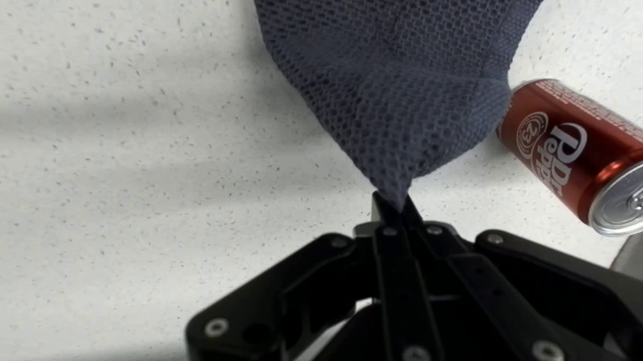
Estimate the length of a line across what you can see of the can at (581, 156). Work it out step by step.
Actual size ≈ 5.7 cm
Edge pixels: (556, 195), (611, 110)
Size in pixels = √((611 − 556)² + (195 − 110)²) = 101 px
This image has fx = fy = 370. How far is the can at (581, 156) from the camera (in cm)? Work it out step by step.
Depth = focal length × actual size / size in pixels = 370 × 5.7 / 101 = 20.9 cm
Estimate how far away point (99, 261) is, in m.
0.31
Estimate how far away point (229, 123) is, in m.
0.25
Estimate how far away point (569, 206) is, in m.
0.21
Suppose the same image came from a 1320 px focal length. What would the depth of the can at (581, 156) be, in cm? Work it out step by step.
Depth = focal length × actual size / size in pixels = 1320 × 5.7 / 101 = 74.5 cm
